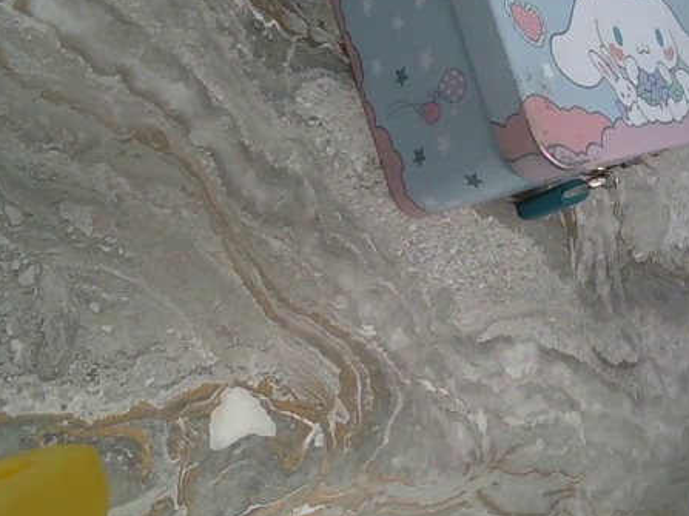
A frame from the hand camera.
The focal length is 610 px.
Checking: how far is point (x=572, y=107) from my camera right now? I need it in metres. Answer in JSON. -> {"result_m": 0.195}
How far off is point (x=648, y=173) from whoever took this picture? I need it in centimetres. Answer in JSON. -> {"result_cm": 36.9}
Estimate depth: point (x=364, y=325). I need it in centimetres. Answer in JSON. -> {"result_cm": 22.5}
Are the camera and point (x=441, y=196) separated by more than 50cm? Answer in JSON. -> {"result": false}
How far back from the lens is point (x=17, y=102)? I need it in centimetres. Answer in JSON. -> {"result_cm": 17.2}
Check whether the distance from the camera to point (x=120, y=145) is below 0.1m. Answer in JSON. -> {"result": false}
